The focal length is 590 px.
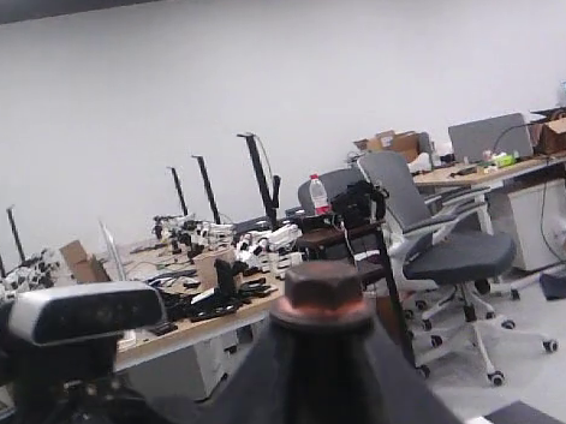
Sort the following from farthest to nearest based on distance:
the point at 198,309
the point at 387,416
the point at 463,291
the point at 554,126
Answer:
the point at 554,126 > the point at 463,291 > the point at 198,309 > the point at 387,416

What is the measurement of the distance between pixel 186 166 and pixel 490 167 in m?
2.288

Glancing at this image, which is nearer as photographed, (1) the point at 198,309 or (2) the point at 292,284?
(2) the point at 292,284

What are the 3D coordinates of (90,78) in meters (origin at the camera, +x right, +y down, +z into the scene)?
(-1.432, -0.999, 4.503)

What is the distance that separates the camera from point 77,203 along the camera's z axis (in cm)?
448.3

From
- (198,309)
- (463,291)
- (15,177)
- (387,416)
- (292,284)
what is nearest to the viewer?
(387,416)

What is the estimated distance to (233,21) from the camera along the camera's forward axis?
4.677 m

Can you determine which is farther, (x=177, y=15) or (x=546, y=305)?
(x=177, y=15)

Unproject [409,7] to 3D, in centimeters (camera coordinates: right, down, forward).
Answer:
(106.7, -172.9, 490.5)

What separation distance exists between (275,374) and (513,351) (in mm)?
2889

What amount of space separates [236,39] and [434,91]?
5.639 feet

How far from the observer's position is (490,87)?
5.047 meters

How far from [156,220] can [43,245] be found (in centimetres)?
81.9

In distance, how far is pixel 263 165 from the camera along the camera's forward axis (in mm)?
2410

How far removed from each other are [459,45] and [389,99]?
80.6cm

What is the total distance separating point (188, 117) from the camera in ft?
15.235

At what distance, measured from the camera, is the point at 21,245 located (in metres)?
4.412

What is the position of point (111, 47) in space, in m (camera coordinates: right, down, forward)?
(-1.292, -1.245, 4.532)

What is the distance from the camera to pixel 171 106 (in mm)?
4620

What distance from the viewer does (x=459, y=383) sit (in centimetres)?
255.0

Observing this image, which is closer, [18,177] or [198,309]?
[198,309]

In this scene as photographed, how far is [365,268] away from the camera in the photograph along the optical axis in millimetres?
2292

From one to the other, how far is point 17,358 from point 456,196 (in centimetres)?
326.5
